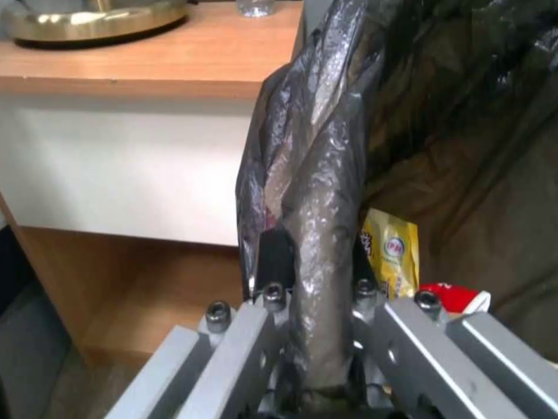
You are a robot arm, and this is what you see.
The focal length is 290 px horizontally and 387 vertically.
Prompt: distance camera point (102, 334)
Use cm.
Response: Somewhere near 52 cm.

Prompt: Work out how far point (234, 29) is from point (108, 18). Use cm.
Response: 14 cm

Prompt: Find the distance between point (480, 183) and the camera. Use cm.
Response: Its depth is about 22 cm.

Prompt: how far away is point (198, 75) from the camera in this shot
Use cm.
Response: It's 24 cm away.

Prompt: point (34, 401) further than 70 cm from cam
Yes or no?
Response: no

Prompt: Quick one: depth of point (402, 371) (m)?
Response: Looks like 0.08 m.

